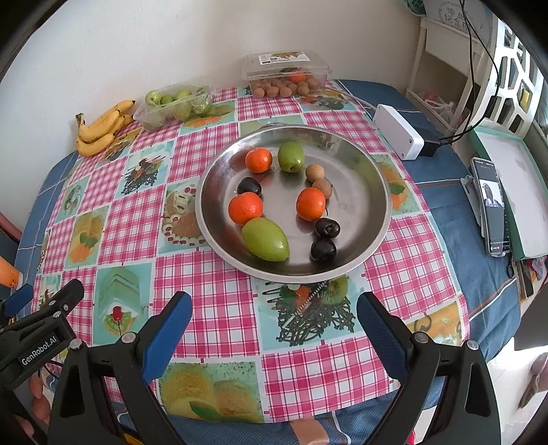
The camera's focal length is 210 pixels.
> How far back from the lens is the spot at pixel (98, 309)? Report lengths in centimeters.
It's 21.1 cm away.
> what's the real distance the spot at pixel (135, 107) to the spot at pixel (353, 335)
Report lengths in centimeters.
About 70.2 cm, straight-line.
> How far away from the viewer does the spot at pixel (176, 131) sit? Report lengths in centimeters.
Its depth is about 36.3 cm.
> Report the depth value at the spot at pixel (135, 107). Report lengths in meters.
Roughly 0.421 m from the viewpoint.
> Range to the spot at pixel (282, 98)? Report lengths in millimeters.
Maybe 396 mm.
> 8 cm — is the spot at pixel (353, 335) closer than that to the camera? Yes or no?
No.
